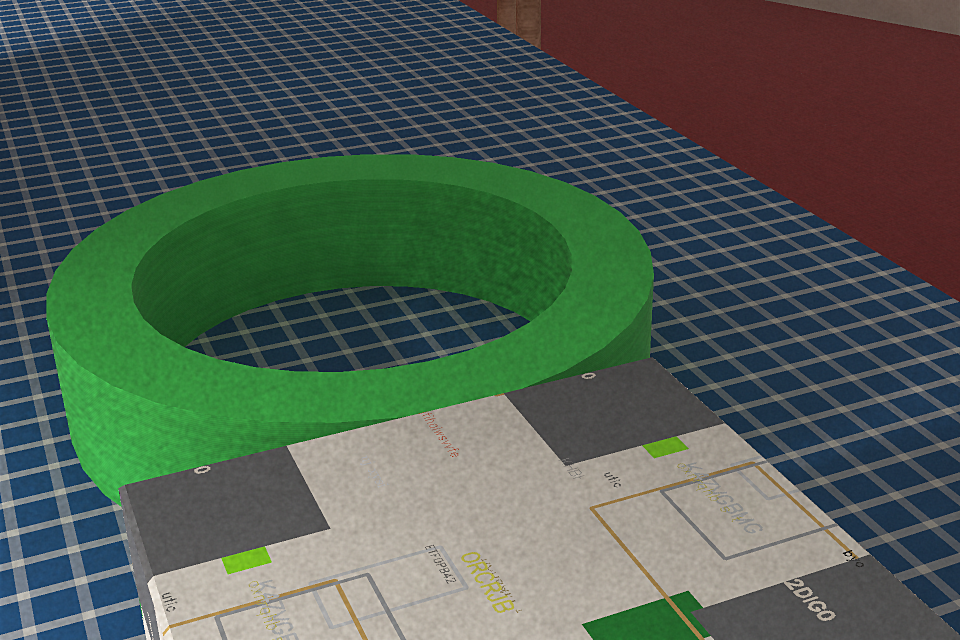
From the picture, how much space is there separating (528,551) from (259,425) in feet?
0.165

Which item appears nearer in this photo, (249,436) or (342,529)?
(342,529)

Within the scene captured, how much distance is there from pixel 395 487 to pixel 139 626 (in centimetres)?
4.7

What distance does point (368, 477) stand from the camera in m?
0.162

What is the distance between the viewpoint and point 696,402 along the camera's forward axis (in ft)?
0.576

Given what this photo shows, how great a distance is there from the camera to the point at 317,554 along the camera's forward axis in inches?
5.84

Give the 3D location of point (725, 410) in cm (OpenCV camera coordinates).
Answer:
(4.3, 1.6, 22.5)

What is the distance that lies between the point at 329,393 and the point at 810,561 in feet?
0.242

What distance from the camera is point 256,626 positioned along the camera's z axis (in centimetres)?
13.8

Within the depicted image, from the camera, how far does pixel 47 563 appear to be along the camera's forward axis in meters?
0.191

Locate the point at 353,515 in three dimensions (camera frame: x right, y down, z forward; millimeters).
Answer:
(-15, 23, 155)

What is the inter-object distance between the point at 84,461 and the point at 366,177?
0.271 feet

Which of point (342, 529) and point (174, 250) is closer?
point (342, 529)

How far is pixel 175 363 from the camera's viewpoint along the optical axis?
195 millimetres

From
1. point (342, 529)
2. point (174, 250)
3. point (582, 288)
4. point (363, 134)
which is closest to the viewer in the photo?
point (342, 529)

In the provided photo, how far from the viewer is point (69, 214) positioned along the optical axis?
0.307 m

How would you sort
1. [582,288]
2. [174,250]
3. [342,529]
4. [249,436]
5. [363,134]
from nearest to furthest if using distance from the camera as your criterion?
1. [342,529]
2. [249,436]
3. [582,288]
4. [174,250]
5. [363,134]

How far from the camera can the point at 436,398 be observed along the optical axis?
184 millimetres

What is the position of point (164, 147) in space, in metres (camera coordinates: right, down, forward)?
(-0.085, -0.046, 0.345)

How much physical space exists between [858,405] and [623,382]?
0.212 ft

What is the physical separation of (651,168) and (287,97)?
0.117m

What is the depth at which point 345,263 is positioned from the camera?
26.7 centimetres
